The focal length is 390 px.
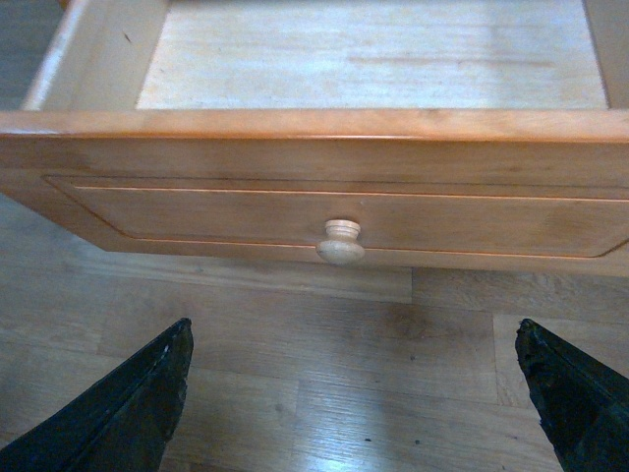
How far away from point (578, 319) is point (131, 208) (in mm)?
519

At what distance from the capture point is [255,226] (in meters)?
0.219

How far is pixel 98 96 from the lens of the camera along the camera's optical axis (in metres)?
0.251

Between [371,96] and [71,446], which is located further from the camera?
[371,96]

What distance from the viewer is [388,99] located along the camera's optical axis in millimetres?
274

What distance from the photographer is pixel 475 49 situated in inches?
11.09

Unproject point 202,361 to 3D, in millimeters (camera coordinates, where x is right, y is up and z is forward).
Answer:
(-147, -159, 512)

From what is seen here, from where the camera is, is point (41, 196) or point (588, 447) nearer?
point (588, 447)

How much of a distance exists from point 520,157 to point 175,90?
25.2cm

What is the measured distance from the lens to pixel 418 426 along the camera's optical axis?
0.457m

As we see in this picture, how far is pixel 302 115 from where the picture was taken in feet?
0.468

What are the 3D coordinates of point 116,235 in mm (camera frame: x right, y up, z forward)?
(-129, 3, 253)

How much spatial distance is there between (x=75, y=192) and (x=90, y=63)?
0.324ft

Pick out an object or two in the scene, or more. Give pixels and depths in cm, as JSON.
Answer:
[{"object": "drawer", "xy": [324, 158], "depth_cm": 15.1}]

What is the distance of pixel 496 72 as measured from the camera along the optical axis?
272 millimetres

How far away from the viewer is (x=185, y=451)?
0.474 meters

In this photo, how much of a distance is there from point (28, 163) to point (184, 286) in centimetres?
39.8

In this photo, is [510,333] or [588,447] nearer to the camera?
[588,447]
